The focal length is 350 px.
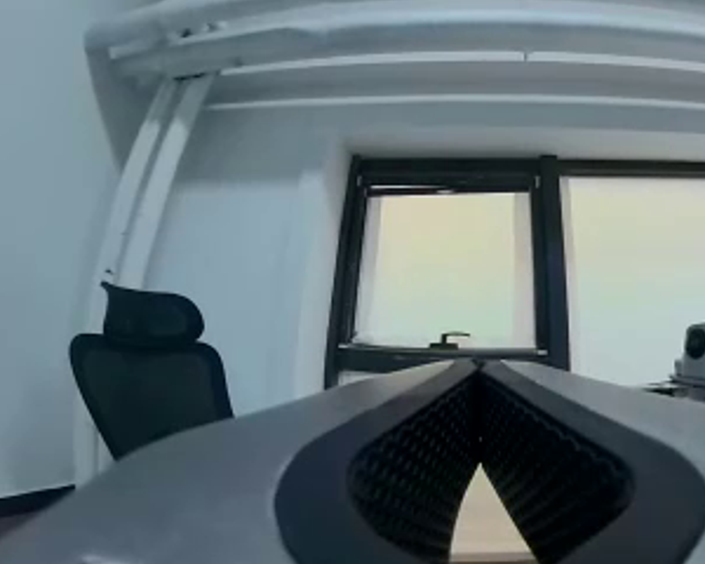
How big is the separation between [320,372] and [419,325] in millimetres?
439

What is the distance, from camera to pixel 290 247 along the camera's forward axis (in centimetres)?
139.8

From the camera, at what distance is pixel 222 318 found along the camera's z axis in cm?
145.7

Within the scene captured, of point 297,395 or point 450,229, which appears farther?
point 450,229

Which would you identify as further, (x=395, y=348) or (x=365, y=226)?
(x=365, y=226)

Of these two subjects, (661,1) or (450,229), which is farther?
(450,229)

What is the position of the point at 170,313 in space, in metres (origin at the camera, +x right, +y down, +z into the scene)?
(-0.544, 0.109, 1.118)

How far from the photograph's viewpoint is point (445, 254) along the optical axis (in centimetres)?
152.8

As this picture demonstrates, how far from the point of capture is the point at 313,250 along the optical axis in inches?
55.01

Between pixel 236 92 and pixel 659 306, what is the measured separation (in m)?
2.206

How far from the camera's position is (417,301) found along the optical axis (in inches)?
61.03

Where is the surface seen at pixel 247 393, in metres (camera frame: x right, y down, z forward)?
(-0.381, 0.402, 1.367)

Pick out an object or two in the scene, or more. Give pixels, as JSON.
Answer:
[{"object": "window", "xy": [440, 264]}]

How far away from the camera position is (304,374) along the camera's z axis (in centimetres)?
136.2

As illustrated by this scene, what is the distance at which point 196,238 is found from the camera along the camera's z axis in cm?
157.2

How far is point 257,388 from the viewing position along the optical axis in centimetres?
135.5

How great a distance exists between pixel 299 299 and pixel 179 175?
895mm

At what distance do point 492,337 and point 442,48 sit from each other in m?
1.163
